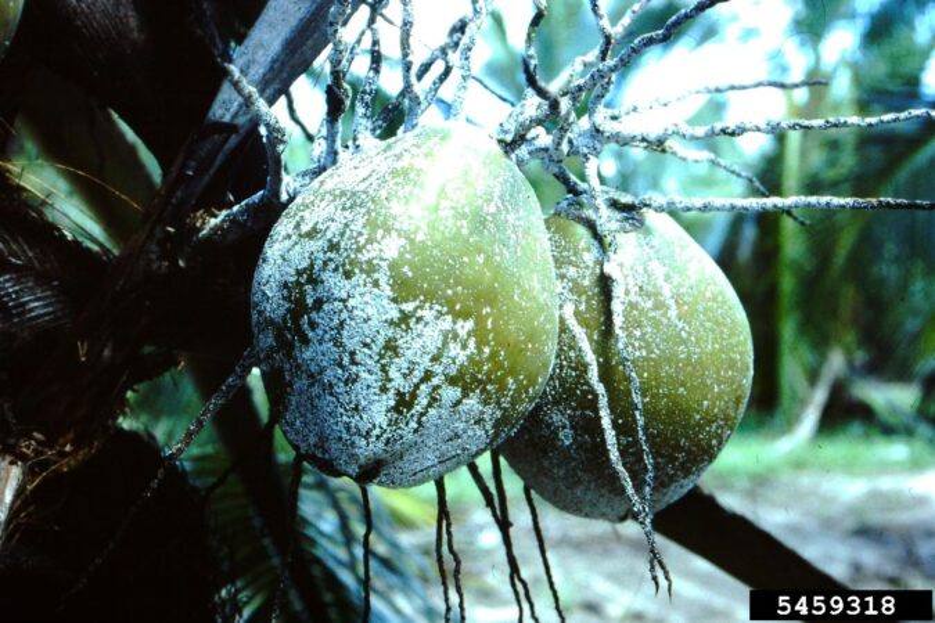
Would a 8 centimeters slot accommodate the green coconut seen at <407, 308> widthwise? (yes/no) No.
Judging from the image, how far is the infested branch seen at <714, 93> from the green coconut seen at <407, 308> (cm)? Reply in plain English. The Euclidean distance from the infested branch seen at <714, 93> to the green coconut seen at <407, 308> measures 32.1 centimeters.
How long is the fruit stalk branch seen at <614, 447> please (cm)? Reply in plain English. At its longest, the fruit stalk branch seen at <614, 447> measures roughly 19.2 centimeters.
